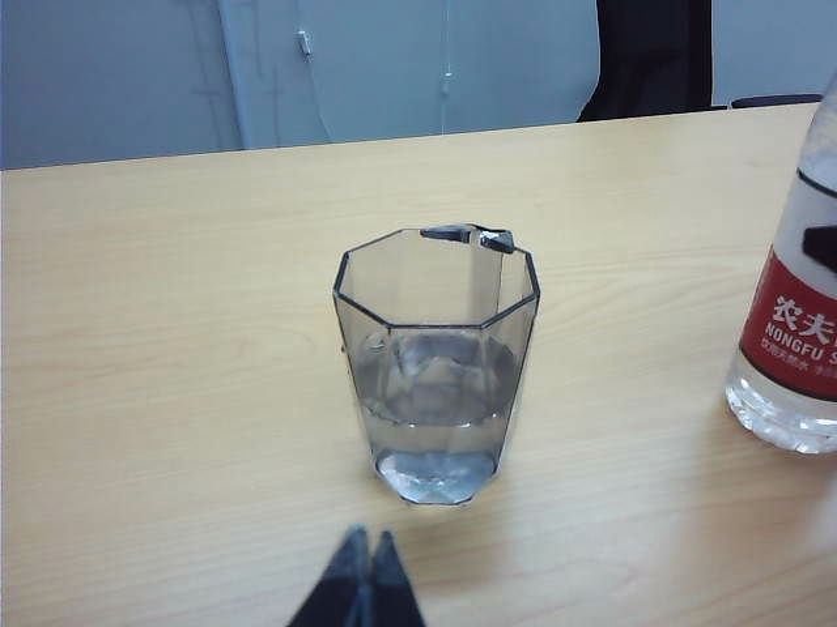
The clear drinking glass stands 10.3 cm high.
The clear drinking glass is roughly 6.8 cm across.
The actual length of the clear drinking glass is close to 11.6 cm.
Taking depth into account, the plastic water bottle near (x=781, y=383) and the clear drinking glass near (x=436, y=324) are 18.2 cm apart.
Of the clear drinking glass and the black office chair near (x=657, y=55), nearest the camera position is the clear drinking glass.
